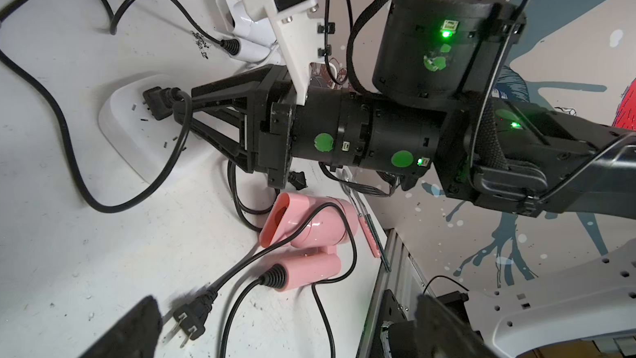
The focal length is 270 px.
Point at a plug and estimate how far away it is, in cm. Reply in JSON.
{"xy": [191, 316], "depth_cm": 22.4}
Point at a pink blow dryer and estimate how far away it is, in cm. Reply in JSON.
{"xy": [318, 265], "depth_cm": 35.6}
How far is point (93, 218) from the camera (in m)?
0.218
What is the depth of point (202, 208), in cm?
29.8
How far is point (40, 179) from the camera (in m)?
0.202
